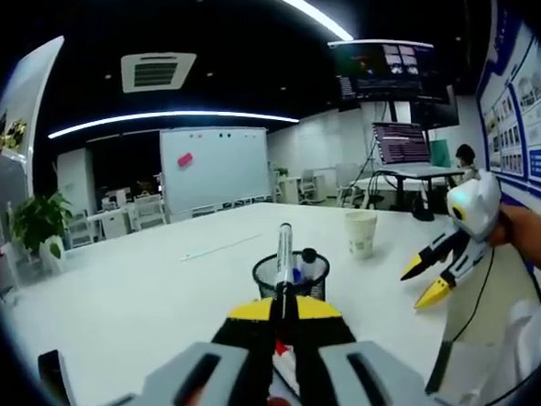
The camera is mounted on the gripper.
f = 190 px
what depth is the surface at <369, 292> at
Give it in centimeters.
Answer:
~26.0 centimeters
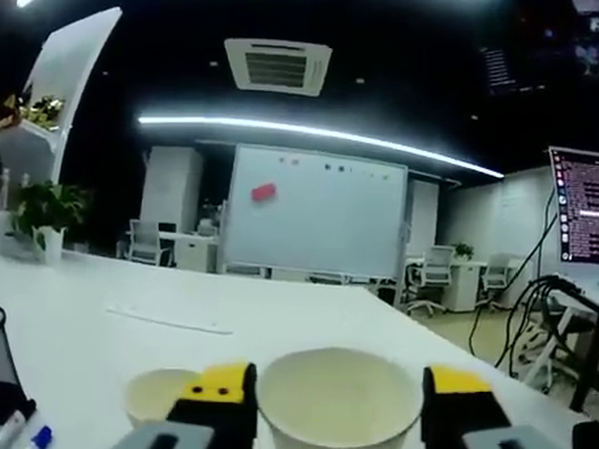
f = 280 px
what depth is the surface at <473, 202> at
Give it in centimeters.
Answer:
~532.5 centimeters
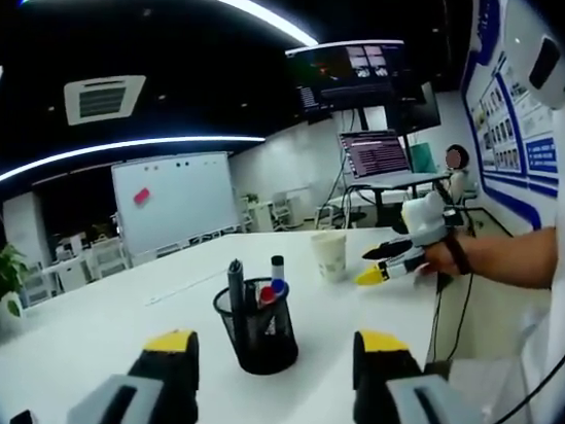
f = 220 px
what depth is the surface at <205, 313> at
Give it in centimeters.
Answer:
~38.1 centimeters
